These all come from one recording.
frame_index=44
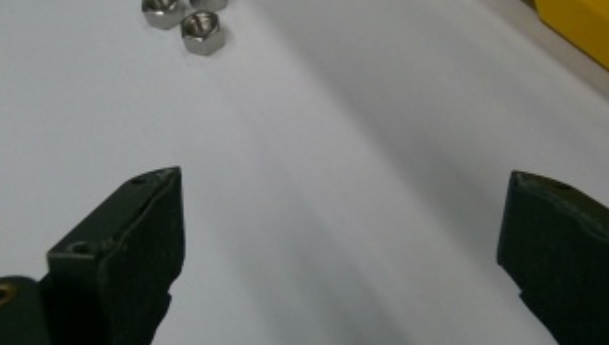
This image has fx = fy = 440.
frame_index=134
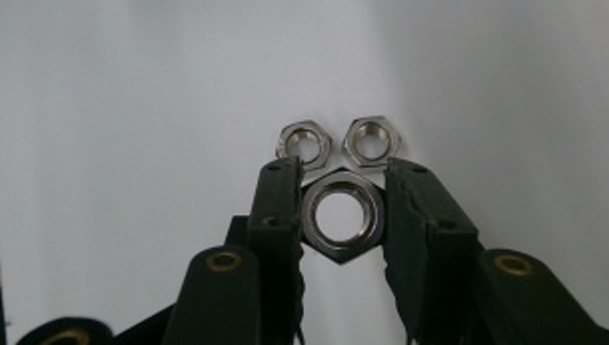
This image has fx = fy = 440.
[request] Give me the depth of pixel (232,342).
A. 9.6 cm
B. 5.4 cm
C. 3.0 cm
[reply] B.
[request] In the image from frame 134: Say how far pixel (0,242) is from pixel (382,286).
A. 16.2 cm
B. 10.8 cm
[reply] A.
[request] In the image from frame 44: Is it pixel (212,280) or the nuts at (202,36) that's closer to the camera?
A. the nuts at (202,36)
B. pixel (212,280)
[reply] B.
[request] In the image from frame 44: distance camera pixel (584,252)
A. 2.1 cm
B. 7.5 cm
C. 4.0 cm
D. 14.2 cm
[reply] B.
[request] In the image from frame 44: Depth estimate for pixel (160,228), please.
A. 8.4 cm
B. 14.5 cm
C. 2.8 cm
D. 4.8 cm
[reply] A.
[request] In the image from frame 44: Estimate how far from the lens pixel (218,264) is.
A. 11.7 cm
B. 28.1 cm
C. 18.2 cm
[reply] C.
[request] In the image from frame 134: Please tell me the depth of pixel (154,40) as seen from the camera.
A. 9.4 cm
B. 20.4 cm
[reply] B.
